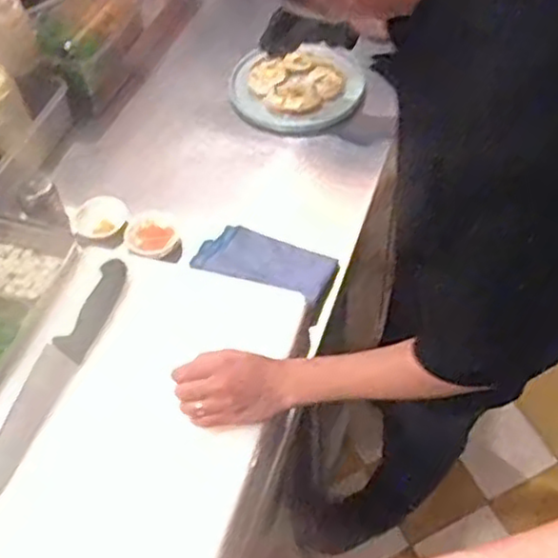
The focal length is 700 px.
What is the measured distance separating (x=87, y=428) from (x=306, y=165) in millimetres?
514

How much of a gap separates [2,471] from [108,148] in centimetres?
56.4

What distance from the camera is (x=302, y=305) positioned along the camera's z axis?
0.86 m

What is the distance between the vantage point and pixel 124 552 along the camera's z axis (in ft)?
2.62

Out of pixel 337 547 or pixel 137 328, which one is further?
pixel 337 547

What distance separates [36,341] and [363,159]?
0.53 meters

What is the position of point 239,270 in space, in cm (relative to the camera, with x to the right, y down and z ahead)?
(-5.1, -1.1, 90.7)

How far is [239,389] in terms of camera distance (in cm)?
72.2

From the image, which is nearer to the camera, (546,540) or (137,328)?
(546,540)

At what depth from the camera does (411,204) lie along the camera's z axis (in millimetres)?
1004

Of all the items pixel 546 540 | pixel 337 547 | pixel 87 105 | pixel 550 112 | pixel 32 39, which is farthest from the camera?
pixel 337 547

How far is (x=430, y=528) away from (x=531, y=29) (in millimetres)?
1196

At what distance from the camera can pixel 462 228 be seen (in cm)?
99.5

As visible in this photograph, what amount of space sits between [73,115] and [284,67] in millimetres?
340

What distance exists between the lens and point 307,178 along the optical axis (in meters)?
1.07

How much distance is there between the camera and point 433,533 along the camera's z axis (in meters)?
1.56

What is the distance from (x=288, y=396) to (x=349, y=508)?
941mm

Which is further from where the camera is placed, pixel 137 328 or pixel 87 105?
pixel 87 105

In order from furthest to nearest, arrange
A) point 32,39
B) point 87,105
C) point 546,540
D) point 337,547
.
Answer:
point 337,547
point 87,105
point 32,39
point 546,540

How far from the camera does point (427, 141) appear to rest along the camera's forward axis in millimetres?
904

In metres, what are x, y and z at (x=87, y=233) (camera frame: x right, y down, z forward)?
(-0.269, -0.063, 0.980)

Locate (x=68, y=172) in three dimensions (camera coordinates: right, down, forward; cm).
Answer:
(-32.8, -16.5, 109.0)

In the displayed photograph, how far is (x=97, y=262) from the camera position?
879 mm
